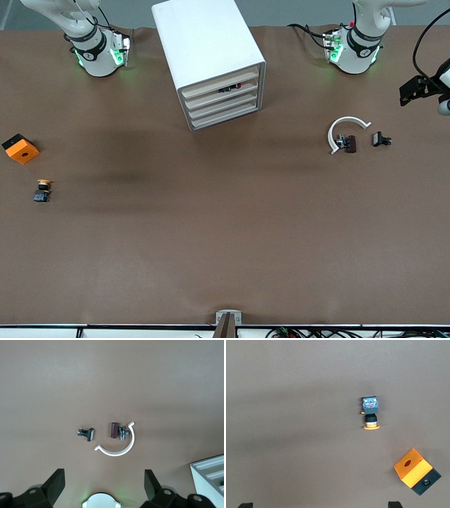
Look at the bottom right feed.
TCP line-up move for the button at (371,413): 9.8 centimetres to the right and 3.8 centimetres up
